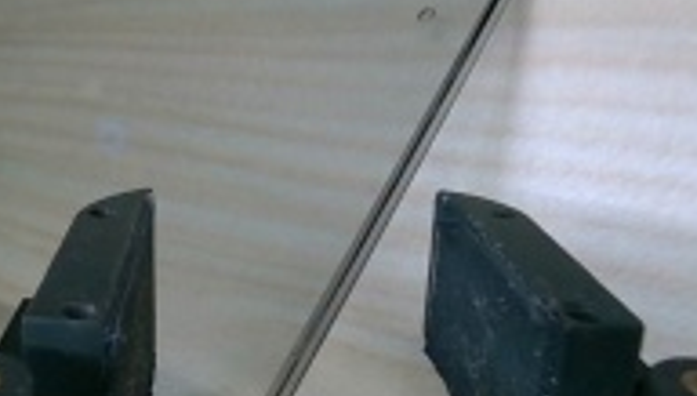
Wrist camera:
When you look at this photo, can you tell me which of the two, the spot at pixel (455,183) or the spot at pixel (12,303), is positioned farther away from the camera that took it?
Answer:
spot at pixel (12,303)
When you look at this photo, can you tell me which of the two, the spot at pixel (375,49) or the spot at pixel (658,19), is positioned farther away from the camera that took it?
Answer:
spot at pixel (375,49)
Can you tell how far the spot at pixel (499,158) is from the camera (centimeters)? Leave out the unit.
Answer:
14.5
